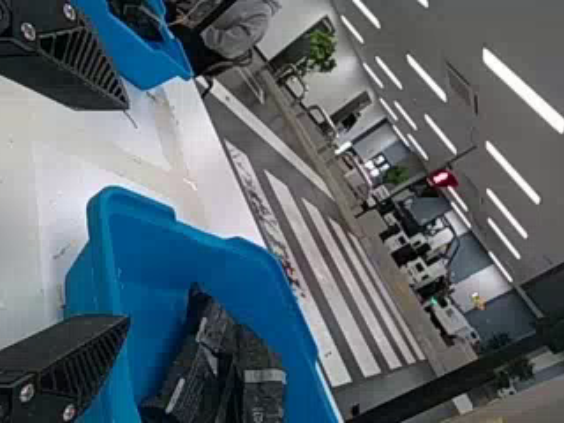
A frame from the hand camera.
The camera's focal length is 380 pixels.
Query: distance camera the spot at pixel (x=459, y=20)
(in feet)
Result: 14.5 feet
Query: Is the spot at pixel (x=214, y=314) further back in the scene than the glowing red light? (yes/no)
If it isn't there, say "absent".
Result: no
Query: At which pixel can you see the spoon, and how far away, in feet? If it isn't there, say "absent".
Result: absent
